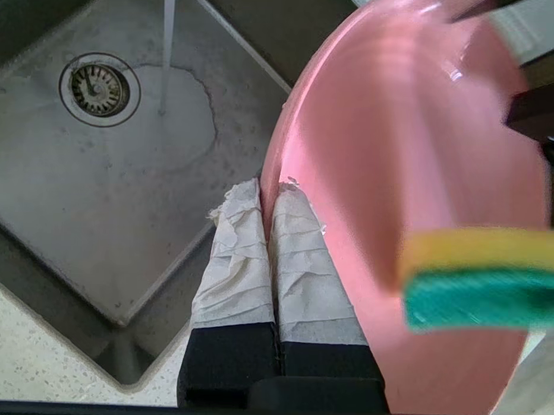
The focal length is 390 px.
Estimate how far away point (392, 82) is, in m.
0.169
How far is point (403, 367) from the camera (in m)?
0.175
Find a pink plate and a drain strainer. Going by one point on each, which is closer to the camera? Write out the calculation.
Pink plate: at (401, 154), depth ~ 18.2 cm
Drain strainer: at (100, 87), depth ~ 59.5 cm
Compare the depths: 18.2 < 59.5
Answer: pink plate
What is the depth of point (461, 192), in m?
0.198
